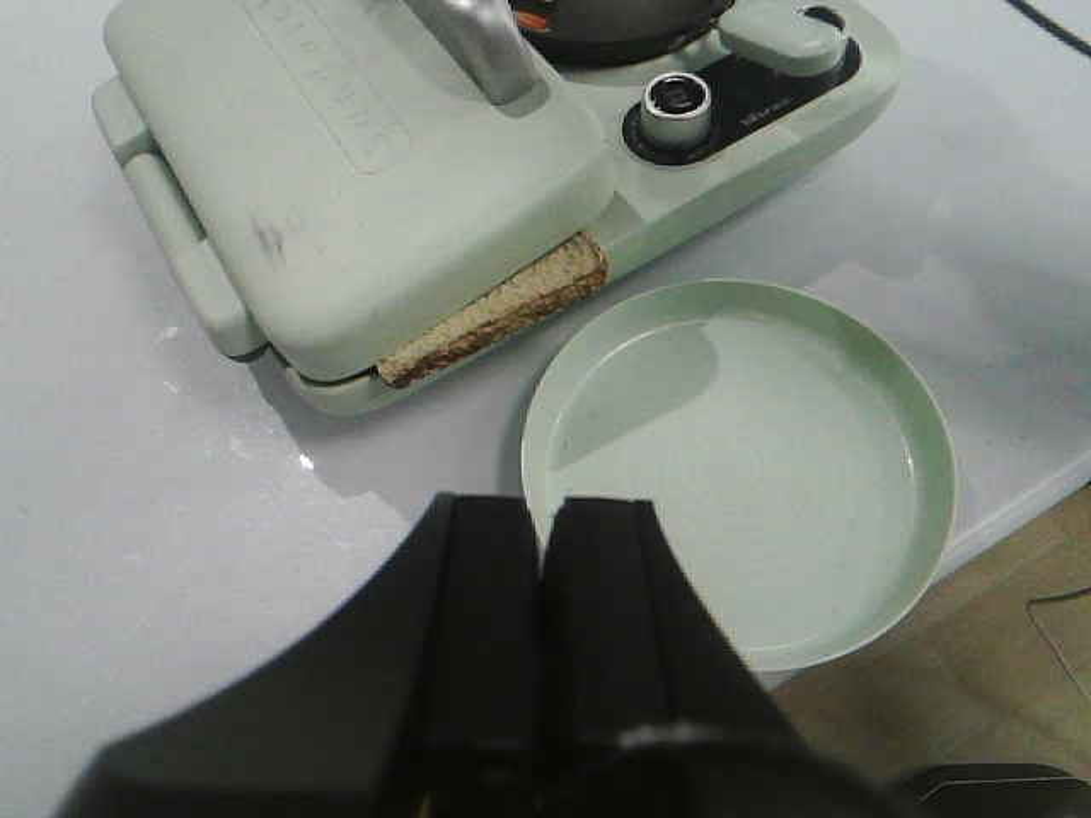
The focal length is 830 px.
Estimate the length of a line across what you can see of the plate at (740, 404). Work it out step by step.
True size ≈ 18.2 cm
Opposite edges: (564, 347), (932, 572)
Size in the image = √((932 - 564)² + (572 - 347)²) = 431 px
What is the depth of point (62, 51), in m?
0.58
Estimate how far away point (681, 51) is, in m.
0.43
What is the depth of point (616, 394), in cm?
40.0
